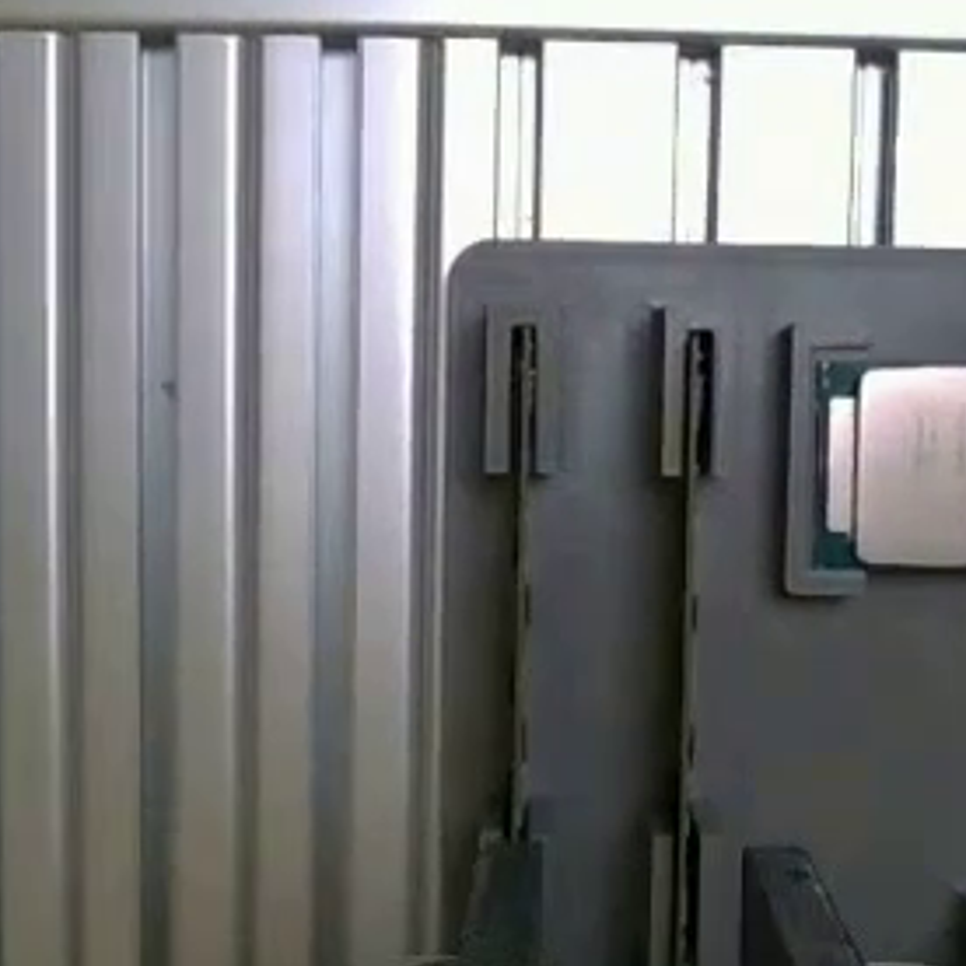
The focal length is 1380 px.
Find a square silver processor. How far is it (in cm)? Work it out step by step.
Position in the image: (957, 456)
Opposite edges: (943, 369), (943, 565)
Size in the image = 565 - 369 = 196 px
Real size ≈ 4.1 cm
Distance = focal length · real size / size in the image = 1380 · 4.1 / 196 = 28.9 cm
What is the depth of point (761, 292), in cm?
30.1
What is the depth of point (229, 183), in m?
0.307
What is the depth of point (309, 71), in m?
0.305
